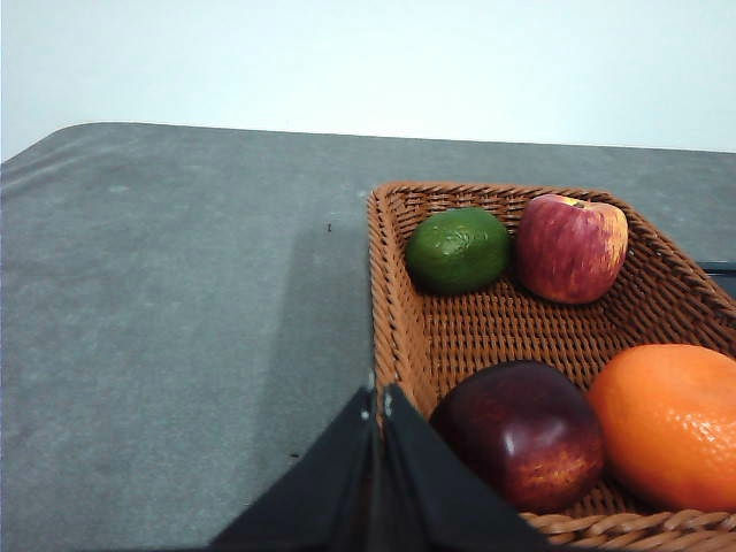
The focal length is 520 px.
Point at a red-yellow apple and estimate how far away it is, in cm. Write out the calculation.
Position in the image: (570, 240)
Opposite edges: (560, 302), (578, 200)
Apparent size = sqrt((578 - 560)^2 + (302 - 200)^2) = 104 px
True size ≈ 6.8 cm
Distance = focal length * true size / apparent size = 520 * 6.8 / 104 = 34.0 cm
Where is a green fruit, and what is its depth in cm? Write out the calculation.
Position in the image: (458, 247)
Opposite edges: (407, 262), (508, 239)
Apparent size = sqrt((508 - 407)^2 + (262 - 239)^2) = 104 px
True size ≈ 7.1 cm
Distance = focal length * true size / apparent size = 520 * 7.1 / 104 = 35.5 cm
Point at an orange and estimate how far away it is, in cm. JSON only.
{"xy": [662, 399], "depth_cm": 21.2}
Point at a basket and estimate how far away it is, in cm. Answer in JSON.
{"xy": [432, 342], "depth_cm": 32.2}
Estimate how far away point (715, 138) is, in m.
0.74
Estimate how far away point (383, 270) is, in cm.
28.8
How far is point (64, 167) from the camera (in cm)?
55.4
